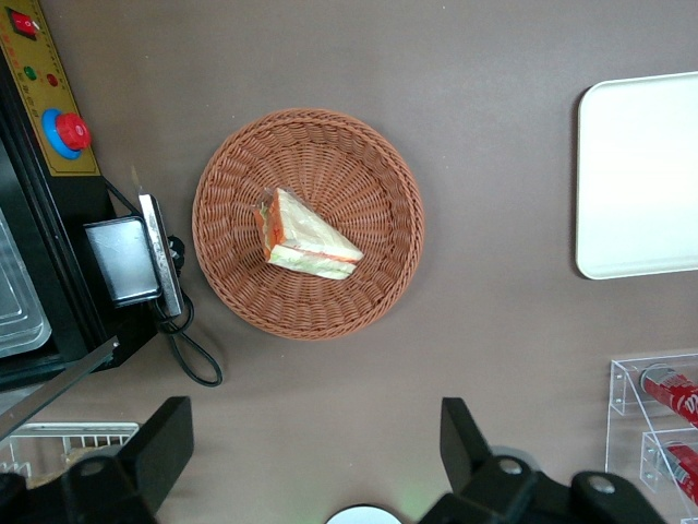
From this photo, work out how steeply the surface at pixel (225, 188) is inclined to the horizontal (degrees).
58
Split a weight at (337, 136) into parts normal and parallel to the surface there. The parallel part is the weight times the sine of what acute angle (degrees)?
61
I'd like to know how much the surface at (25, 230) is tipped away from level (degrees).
5
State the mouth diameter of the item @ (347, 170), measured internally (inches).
11
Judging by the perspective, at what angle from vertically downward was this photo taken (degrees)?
12
